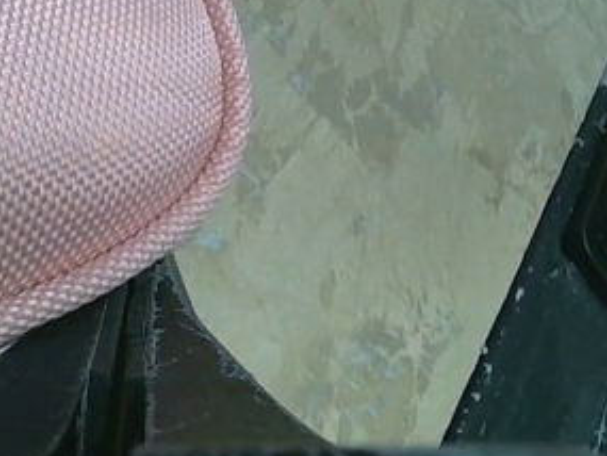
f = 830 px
Q1. From the camera, how far is the surface at (469, 11)?
A1. The depth is 390mm.

Q2. Can you tell how far the surface at (28, 354) is from the camera?
A2. Close to 94mm.

Q3. need distance the surface at (28, 354) to the surface at (175, 120)
A3. They're about 39mm apart.

Q4. Give me the depth of the surface at (520, 422).
A4. About 325mm.

Q5. Work out whether the surface at (277, 408) or the surface at (175, 120) is the more distant one.
A5. The surface at (175, 120) lies farther out.

Q6. Not the pixel distance, the real one: how far is the surface at (520, 422) from the surface at (192, 122)?
A6. Somewhere around 242mm.

Q7. depth from camera for the surface at (192, 122)
A7. 118mm, roughly.

